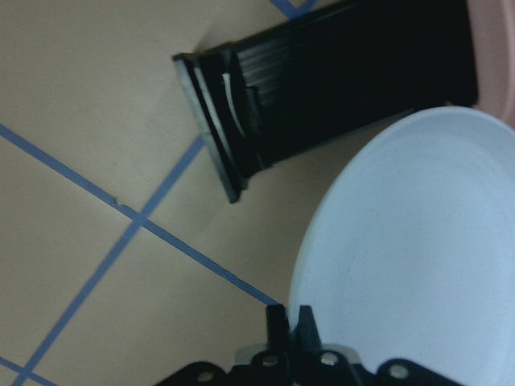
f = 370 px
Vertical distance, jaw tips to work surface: 21.2 cm
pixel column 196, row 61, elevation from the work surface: 2.1 cm
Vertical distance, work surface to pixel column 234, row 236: 0.0 cm
